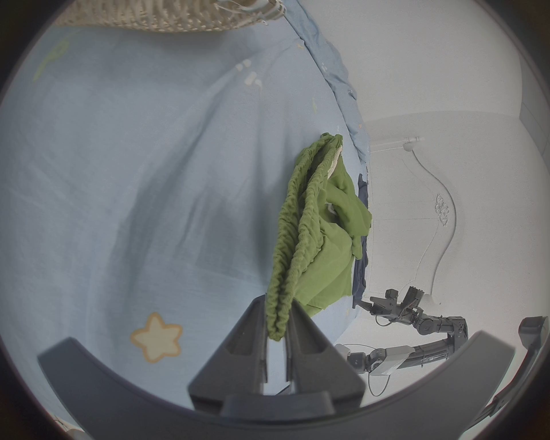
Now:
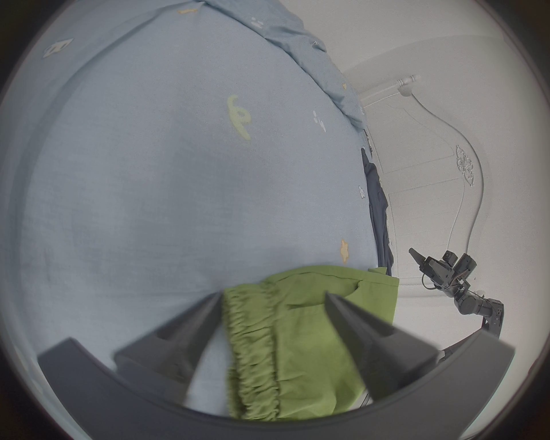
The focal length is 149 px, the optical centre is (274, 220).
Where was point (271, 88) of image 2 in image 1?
[324, 104]
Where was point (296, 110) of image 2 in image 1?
[330, 119]
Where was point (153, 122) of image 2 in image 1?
[299, 88]
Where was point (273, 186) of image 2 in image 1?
[320, 132]
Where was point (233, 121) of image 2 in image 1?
[314, 105]
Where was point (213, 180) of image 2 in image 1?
[309, 114]
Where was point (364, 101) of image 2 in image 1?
[373, 147]
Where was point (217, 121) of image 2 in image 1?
[311, 101]
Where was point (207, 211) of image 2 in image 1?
[307, 118]
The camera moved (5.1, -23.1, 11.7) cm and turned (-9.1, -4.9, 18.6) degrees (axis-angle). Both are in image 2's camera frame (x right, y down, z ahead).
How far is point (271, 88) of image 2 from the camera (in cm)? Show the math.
Same point in image 1: (324, 104)
Lens distortion: too large to triangulate
Estimated depth ~ 16.0 cm
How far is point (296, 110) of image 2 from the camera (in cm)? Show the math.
Same point in image 1: (330, 119)
Lens distortion: too large to triangulate
Estimated depth ~ 19.2 cm
